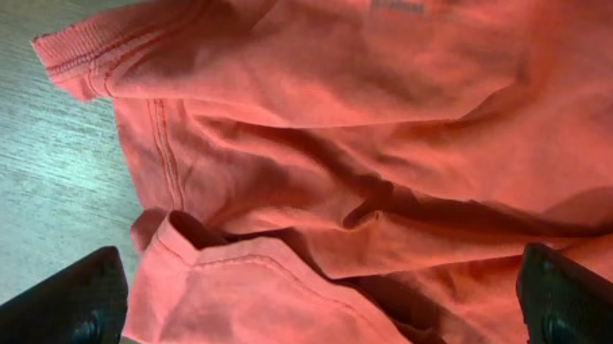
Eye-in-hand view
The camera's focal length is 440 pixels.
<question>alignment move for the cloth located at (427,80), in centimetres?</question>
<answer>4.5 cm to the right and 0.2 cm up in the gripper frame.</answer>
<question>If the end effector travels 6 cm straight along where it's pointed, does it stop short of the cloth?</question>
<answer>yes</answer>
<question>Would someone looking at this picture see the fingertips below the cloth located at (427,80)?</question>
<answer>Yes.</answer>
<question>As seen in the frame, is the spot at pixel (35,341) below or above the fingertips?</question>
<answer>In the frame, the spot at pixel (35,341) is below the fingertips.</answer>
